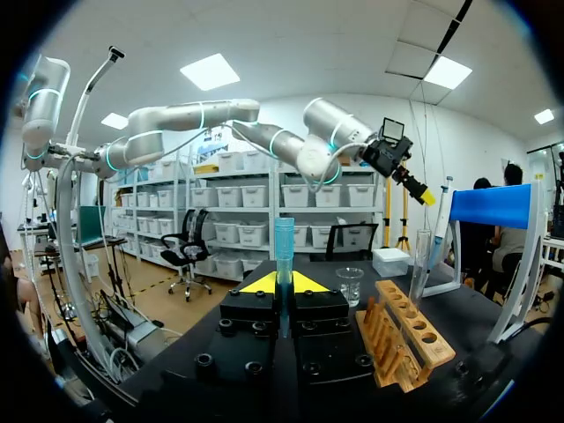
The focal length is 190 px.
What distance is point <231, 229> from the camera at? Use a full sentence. The distance from the camera to point <231, 229> is 203.9 cm.
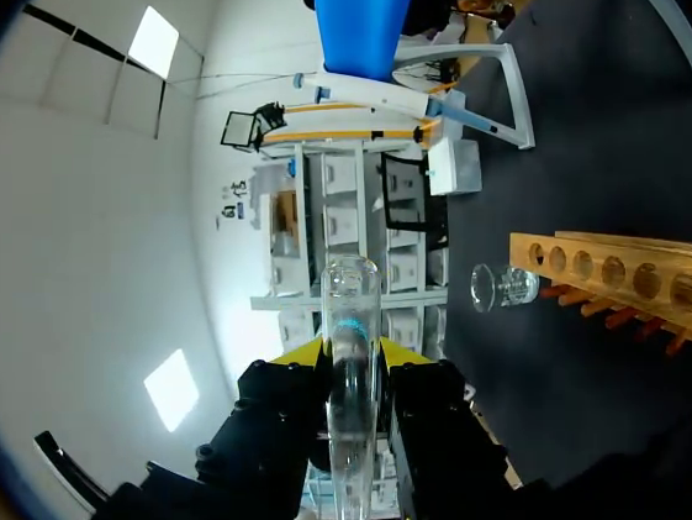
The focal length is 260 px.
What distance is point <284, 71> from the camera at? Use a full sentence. The distance from the camera to point <284, 71> is 200.1 cm.
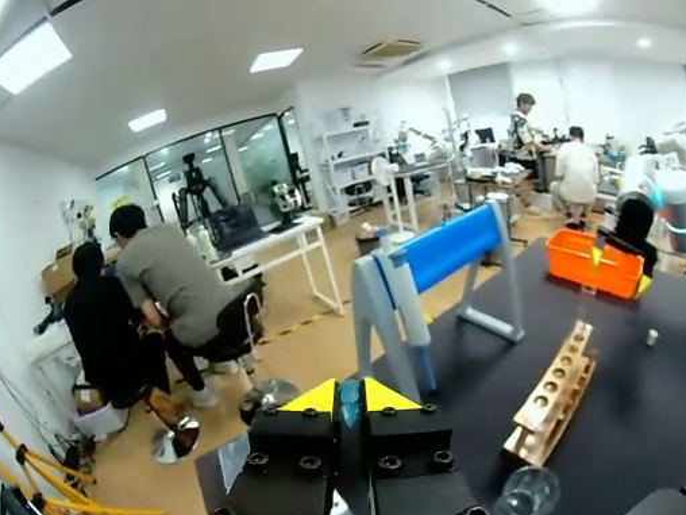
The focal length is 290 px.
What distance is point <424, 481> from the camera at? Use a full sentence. The distance from the camera to point <424, 481> is 5.7 cm.
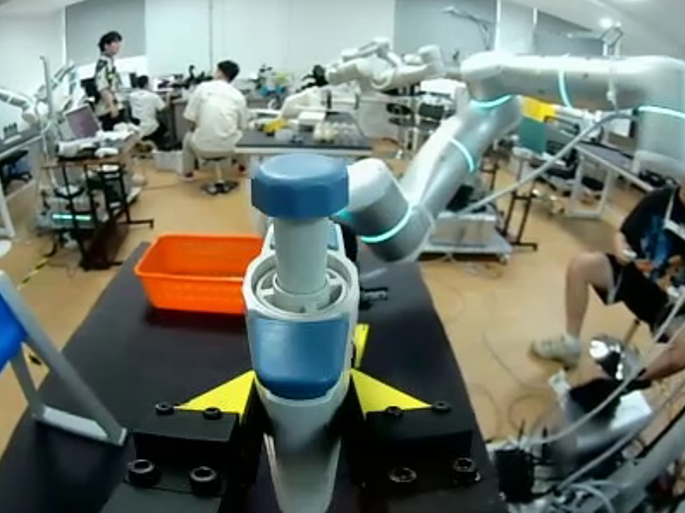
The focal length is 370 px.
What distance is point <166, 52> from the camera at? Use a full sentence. The distance from the camera to point <166, 52> is 436.9 cm.
